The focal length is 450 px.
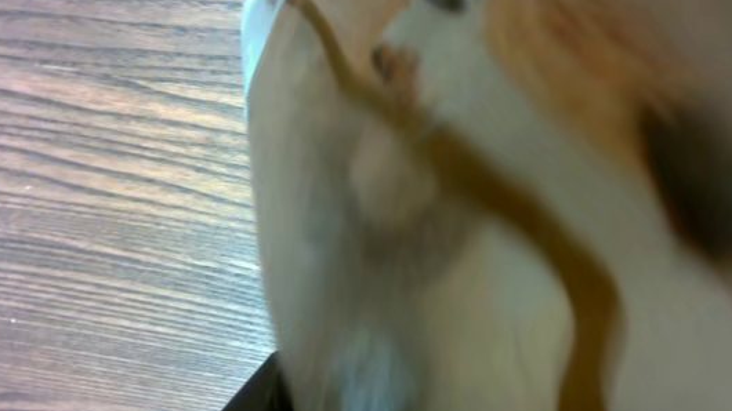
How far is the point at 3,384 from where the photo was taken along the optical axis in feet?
0.737

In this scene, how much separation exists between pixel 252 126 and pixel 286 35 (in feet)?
0.114

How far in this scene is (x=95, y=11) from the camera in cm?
15.0

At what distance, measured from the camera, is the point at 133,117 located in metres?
0.164

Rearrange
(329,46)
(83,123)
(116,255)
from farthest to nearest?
(116,255) > (83,123) > (329,46)

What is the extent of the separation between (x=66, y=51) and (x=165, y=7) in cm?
4.0

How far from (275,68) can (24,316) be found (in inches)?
6.61

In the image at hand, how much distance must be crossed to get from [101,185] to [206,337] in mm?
78

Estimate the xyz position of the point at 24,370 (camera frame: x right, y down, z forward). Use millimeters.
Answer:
(-167, 81, 220)

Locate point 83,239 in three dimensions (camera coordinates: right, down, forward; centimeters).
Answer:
(-11.6, 1.4, 18.6)

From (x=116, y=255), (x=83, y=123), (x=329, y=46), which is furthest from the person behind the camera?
(x=116, y=255)

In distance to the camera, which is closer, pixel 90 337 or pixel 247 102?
pixel 247 102

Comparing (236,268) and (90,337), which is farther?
(90,337)

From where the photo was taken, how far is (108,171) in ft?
0.567

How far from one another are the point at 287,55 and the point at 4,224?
0.141 m

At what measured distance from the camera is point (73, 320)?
20.4 cm

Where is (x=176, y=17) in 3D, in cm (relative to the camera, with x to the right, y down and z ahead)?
(-6.2, -6.2, 14.8)

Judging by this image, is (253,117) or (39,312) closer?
(253,117)

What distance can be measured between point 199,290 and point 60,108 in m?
0.086

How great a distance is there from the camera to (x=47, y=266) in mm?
193

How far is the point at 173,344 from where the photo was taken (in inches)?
8.10

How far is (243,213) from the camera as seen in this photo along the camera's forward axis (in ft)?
0.575

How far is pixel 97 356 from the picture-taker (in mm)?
213
